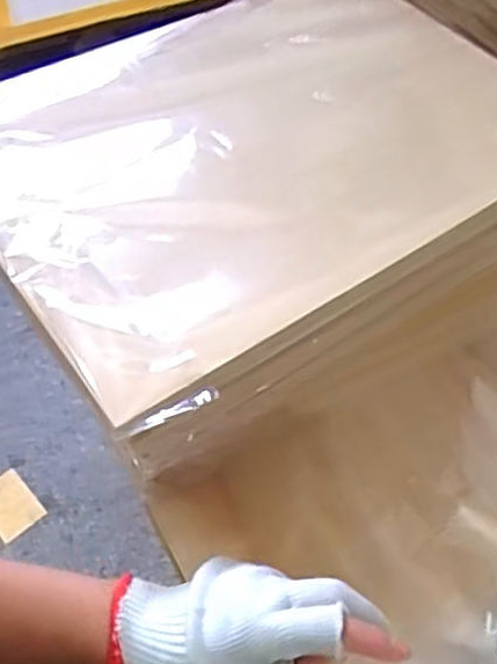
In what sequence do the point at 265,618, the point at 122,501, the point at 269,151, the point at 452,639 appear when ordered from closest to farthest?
the point at 265,618 < the point at 452,639 < the point at 269,151 < the point at 122,501

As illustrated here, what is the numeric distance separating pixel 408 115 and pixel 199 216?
0.589 feet

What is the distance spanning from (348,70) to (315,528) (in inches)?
14.42

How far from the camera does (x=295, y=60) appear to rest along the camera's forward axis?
0.641 meters

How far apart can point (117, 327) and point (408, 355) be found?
0.263 metres

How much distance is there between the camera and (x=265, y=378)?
548 mm

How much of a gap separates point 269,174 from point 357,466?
23.5 cm

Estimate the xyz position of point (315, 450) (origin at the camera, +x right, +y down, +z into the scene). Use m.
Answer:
(0.053, 0.095, 0.605)

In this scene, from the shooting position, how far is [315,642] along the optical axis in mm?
369

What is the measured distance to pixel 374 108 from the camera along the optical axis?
0.595m

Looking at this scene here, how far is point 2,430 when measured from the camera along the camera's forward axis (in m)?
1.566

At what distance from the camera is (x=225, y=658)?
1.269 ft

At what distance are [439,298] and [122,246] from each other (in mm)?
272

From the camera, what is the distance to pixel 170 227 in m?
0.557

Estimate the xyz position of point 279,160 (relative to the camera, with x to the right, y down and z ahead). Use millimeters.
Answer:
(23, -127, 575)

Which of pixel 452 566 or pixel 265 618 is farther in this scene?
pixel 452 566

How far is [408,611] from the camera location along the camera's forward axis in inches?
21.16

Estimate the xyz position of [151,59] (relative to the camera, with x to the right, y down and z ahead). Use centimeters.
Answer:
(-8.2, -22.8, 65.2)

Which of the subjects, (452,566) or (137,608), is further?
(452,566)

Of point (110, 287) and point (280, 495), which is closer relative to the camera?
point (110, 287)

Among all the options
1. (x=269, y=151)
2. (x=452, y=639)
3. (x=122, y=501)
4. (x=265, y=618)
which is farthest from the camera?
(x=122, y=501)

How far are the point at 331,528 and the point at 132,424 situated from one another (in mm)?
216

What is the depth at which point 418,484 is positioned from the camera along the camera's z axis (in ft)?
1.918
